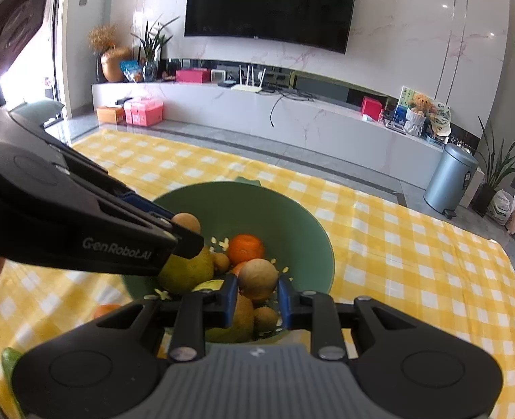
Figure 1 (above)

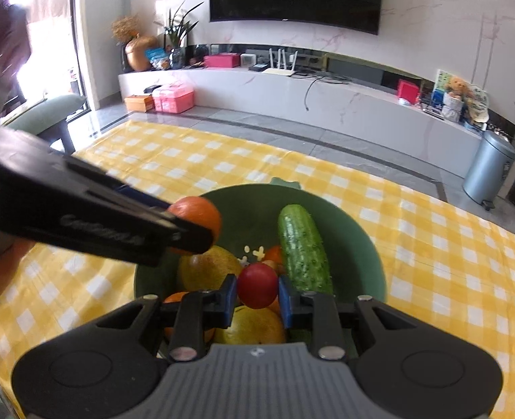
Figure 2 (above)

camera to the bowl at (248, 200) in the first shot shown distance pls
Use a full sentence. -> Looking through the camera, the bowl at (248, 200) in the first shot shown is about 30.0 cm away.
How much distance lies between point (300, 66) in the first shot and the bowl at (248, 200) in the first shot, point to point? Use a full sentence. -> A straight line from point (300, 66) in the first shot to the bowl at (248, 200) in the first shot would be 165.0 cm long.
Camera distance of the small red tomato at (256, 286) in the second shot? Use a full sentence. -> Along the camera's viewing axis, the small red tomato at (256, 286) in the second shot is 12.6 cm out.
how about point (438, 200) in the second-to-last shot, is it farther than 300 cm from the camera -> no
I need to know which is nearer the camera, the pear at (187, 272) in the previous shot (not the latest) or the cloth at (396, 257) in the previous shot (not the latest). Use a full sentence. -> From the camera's viewpoint, the closer of the pear at (187, 272) in the previous shot (not the latest) and the cloth at (396, 257) in the previous shot (not the latest) is the pear.
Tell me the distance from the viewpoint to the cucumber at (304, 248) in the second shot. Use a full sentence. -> The cucumber at (304, 248) in the second shot sits 20.1 cm from the camera.
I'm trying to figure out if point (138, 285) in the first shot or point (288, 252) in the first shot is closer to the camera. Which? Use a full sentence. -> Of point (138, 285) in the first shot and point (288, 252) in the first shot, the shallower in depth is point (138, 285) in the first shot.
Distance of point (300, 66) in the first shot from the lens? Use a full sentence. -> Judging by eye, point (300, 66) in the first shot is 157.4 cm from the camera.
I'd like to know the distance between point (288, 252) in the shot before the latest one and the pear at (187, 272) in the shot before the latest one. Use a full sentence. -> The actual distance between point (288, 252) in the shot before the latest one and the pear at (187, 272) in the shot before the latest one is close to 12.0 cm.
